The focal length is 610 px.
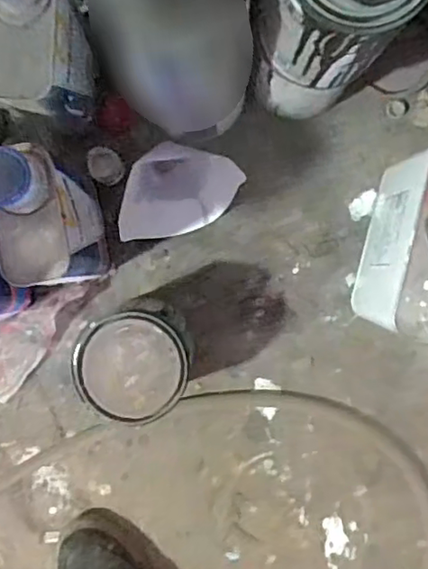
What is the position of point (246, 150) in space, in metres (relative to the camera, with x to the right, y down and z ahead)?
(0.036, -0.149, 0.676)

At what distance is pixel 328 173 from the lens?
0.674 metres

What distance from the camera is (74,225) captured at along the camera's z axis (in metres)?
0.536

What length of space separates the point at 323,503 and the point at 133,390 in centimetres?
29.3

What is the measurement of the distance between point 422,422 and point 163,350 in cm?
33.8

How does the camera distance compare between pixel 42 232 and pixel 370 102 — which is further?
pixel 370 102

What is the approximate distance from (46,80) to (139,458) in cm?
42.3

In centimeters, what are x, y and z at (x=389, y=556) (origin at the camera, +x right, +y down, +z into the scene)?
(20.4, 31.7, 71.0)

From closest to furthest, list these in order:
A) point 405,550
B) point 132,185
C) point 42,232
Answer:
point 42,232, point 132,185, point 405,550

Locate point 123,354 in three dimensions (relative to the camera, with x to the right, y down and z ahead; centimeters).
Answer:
(-8.2, 6.3, 55.2)

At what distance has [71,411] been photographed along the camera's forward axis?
709 millimetres

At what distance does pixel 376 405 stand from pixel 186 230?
0.971ft

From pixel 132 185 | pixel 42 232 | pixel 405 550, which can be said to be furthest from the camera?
pixel 405 550

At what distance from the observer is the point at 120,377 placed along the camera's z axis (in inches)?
21.81

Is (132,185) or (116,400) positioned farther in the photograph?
(132,185)

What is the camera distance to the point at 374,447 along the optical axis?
2.322 ft

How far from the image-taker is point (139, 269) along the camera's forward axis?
694 millimetres

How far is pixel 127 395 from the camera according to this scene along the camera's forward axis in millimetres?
554

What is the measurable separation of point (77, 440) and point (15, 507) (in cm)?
10.3

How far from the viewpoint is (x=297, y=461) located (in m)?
0.691

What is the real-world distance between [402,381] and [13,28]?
0.534 meters

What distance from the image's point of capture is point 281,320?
68.9 centimetres

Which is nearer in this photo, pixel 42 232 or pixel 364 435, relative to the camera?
pixel 42 232
